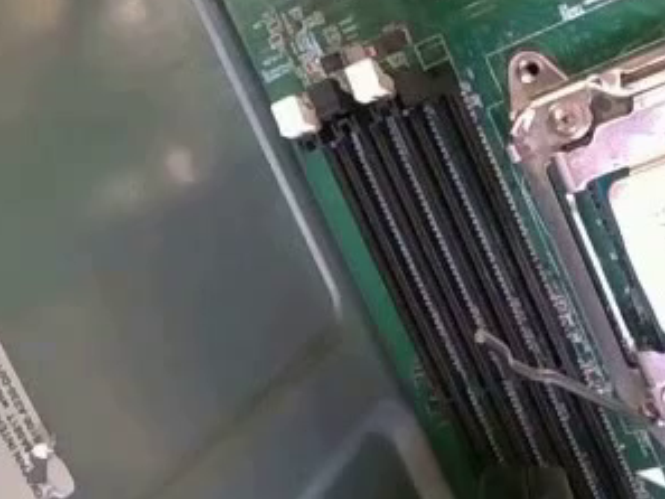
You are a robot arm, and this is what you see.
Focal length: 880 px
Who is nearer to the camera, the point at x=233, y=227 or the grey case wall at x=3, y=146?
The grey case wall at x=3, y=146.
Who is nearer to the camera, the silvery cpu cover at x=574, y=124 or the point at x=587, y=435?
The silvery cpu cover at x=574, y=124.
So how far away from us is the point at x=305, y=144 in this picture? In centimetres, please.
20.2 cm.
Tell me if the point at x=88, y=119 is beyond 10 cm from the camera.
Yes.
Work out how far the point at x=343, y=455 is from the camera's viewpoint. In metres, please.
0.206 m.
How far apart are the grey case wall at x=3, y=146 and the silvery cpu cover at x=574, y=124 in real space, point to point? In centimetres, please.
11.0 cm.
